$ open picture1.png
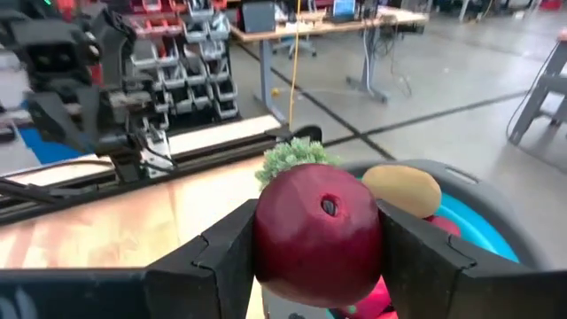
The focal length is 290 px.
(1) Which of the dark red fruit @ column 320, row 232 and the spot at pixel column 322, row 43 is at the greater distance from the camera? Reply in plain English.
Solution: That's the spot at pixel column 322, row 43.
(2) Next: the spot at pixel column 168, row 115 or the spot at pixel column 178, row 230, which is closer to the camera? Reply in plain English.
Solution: That would be the spot at pixel column 178, row 230.
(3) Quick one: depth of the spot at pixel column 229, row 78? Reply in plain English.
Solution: 2.26 m, roughly.
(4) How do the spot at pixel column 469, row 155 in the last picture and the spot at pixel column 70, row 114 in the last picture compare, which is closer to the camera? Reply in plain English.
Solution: That would be the spot at pixel column 70, row 114 in the last picture.
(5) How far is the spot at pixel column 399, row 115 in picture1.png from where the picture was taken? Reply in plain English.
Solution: 2.67 m.
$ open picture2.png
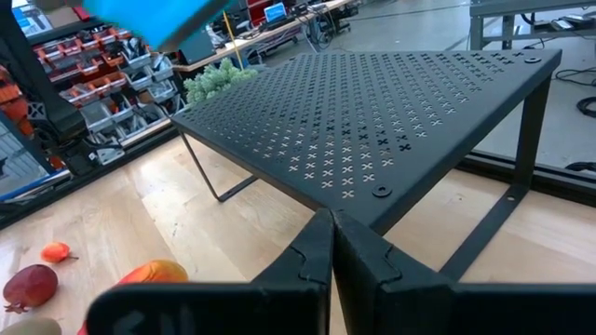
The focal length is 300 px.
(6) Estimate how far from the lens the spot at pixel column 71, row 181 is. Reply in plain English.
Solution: The depth is 0.63 m.
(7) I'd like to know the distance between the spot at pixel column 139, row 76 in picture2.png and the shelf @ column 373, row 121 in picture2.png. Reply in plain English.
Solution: They're about 2.28 m apart.
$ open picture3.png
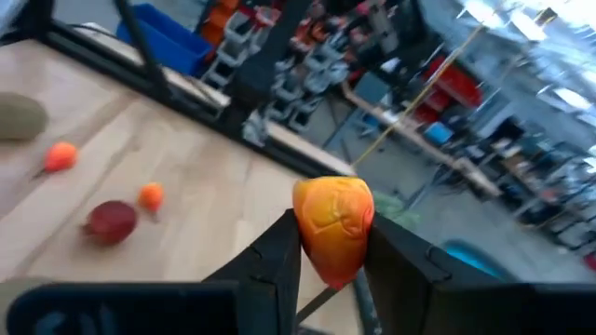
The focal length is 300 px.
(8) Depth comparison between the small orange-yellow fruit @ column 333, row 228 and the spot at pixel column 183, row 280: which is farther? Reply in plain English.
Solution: The spot at pixel column 183, row 280 is further.
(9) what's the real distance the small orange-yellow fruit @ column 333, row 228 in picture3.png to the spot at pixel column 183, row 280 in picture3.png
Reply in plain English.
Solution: ~0.32 m
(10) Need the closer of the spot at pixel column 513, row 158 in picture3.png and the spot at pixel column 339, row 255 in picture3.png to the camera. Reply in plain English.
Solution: Should be the spot at pixel column 339, row 255 in picture3.png.
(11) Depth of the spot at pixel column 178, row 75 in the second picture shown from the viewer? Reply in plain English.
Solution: It's about 2.21 m away.
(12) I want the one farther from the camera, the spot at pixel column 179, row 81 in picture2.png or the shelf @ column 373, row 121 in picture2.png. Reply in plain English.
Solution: Probably the spot at pixel column 179, row 81 in picture2.png.
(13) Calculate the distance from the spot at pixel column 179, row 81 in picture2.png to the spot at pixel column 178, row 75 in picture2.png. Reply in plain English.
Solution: I get 0.05 m.
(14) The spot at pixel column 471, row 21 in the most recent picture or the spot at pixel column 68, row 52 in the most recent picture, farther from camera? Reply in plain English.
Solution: My answer is the spot at pixel column 471, row 21 in the most recent picture.
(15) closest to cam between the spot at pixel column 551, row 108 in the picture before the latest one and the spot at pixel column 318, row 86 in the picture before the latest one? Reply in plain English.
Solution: The spot at pixel column 318, row 86 in the picture before the latest one is closer to the camera.
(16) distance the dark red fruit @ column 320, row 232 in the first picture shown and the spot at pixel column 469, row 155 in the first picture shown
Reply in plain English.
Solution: It comes to 2.49 m.
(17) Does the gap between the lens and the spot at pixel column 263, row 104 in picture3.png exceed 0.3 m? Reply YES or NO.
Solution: YES.
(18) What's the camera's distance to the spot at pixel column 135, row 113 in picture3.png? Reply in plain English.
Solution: The depth is 0.52 m.
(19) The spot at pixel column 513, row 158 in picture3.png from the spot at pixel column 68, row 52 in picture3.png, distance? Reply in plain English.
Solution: Close to 6.05 m.
